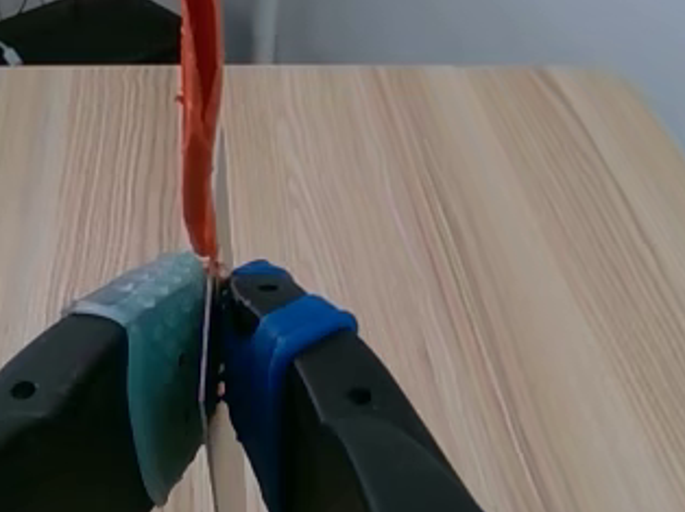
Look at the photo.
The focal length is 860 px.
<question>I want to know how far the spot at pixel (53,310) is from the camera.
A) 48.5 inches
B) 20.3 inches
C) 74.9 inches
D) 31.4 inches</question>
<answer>B</answer>
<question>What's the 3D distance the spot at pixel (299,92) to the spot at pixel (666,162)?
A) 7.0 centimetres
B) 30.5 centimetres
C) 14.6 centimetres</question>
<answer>B</answer>
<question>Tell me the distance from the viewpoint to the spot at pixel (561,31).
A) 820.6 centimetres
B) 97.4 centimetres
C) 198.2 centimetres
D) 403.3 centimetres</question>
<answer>B</answer>
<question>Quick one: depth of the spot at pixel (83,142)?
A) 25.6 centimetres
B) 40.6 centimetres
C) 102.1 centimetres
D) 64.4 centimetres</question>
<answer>D</answer>
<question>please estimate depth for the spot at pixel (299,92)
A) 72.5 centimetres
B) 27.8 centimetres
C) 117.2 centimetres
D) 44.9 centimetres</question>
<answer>A</answer>
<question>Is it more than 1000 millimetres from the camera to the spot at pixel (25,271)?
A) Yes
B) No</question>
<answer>B</answer>
